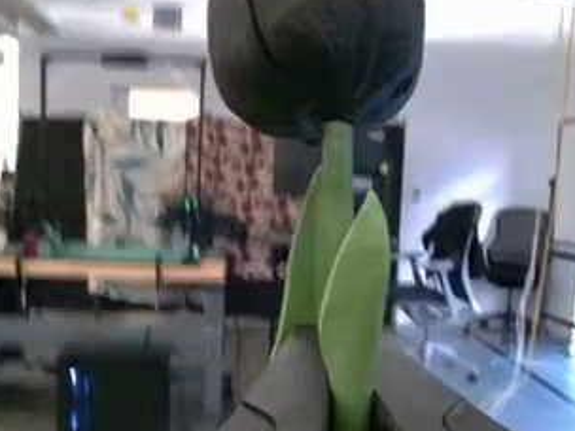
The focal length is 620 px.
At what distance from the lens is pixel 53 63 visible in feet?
12.176

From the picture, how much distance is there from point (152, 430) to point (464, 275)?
2.809 m

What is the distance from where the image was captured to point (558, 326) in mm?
4784

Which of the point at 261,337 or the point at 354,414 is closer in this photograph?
the point at 354,414

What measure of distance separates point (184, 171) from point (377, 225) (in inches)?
145.83

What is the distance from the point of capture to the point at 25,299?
277.2cm

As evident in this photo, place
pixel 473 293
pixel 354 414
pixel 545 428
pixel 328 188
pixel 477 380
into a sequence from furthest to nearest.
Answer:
1. pixel 473 293
2. pixel 477 380
3. pixel 545 428
4. pixel 328 188
5. pixel 354 414

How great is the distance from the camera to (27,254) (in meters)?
2.699

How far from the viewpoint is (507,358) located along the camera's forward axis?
462.1 cm

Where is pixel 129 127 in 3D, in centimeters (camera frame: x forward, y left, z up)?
(365.6, 94.1, 52.0)

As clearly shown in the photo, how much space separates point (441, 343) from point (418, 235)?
0.854 meters

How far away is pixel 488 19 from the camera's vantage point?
15.885ft

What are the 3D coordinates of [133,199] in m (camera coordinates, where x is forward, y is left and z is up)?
(3.623, 0.915, 0.093)

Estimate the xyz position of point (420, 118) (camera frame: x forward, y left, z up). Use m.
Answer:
(4.820, -1.016, 0.740)

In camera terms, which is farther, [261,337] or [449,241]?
[449,241]

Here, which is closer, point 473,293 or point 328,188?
point 328,188

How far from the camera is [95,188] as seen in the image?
360.7 centimetres

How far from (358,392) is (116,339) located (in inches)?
109.24

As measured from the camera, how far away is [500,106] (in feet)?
16.071

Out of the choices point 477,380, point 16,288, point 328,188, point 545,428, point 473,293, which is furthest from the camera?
point 473,293

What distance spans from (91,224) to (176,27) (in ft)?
5.241

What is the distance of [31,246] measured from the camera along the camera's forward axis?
2766 mm

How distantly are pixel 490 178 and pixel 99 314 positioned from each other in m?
3.285
